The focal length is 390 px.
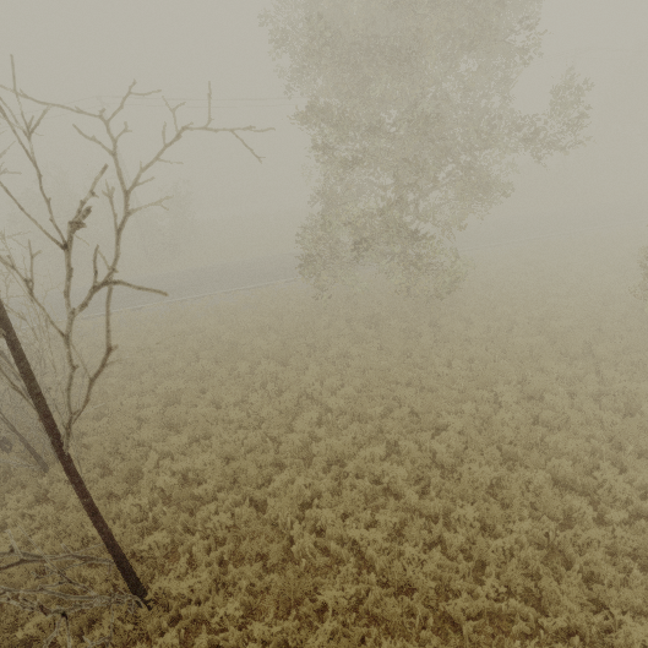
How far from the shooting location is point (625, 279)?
17.3 metres

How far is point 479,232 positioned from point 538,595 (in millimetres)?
26538

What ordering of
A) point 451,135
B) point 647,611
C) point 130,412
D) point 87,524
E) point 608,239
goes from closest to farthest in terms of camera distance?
point 647,611 < point 87,524 < point 130,412 < point 451,135 < point 608,239

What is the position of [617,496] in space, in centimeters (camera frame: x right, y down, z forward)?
(582, 344, 747)

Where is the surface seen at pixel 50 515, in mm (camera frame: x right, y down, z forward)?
(-6252, 4396, 8781)

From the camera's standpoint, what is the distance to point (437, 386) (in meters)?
12.0

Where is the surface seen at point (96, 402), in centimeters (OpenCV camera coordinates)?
(-793, 277, 1359)

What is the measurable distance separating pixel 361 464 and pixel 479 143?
466 inches

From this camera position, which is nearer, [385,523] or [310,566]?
[310,566]

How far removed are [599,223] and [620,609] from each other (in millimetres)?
28977

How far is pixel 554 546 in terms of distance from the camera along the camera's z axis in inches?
279

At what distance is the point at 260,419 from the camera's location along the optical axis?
1168 cm

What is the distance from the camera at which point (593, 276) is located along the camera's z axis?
18795mm

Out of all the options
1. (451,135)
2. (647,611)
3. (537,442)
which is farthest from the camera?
(451,135)

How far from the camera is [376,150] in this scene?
1437 centimetres

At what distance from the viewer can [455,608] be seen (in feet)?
19.6

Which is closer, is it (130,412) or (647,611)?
(647,611)

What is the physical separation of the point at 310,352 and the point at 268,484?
21.5 feet

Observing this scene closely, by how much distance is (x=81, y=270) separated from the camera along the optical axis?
3318 centimetres

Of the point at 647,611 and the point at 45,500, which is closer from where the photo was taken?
the point at 647,611
